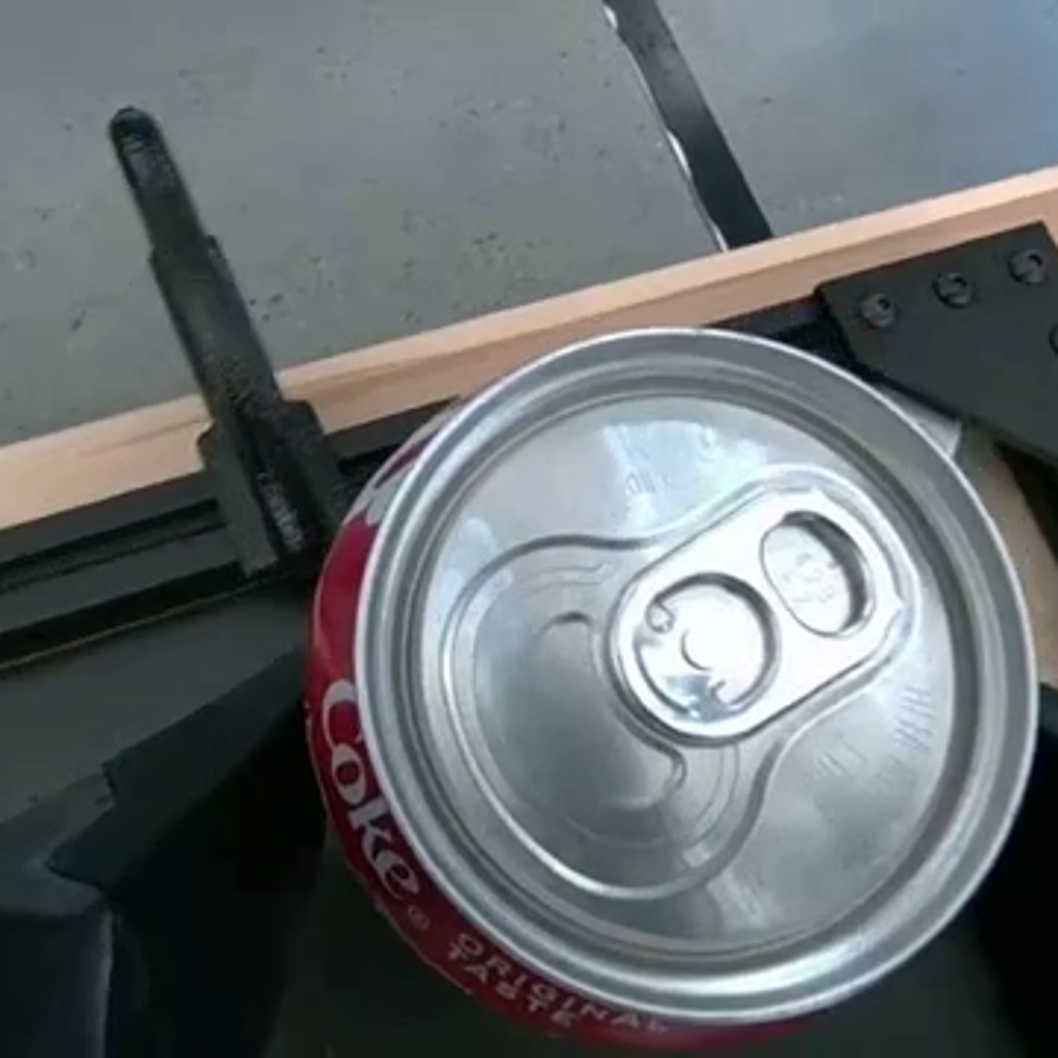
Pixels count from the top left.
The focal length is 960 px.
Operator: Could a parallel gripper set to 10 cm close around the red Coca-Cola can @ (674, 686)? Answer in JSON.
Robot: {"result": true}
